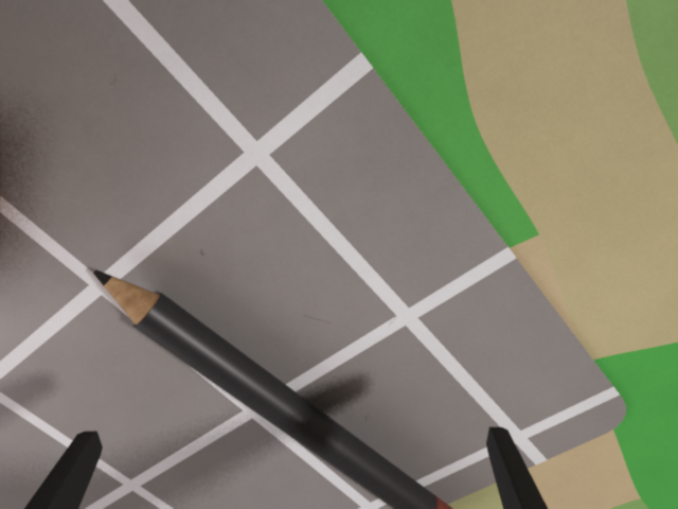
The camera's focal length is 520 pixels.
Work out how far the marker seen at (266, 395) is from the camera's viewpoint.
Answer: ~5.7 in.
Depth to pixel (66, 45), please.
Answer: ~4.3 in.
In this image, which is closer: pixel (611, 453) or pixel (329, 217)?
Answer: Pixel (329, 217).
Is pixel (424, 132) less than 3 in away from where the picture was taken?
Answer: No.
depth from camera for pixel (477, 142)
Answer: ~4.6 in.
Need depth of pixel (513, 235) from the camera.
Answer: ~5.1 in.
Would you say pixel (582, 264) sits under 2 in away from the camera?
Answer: No.
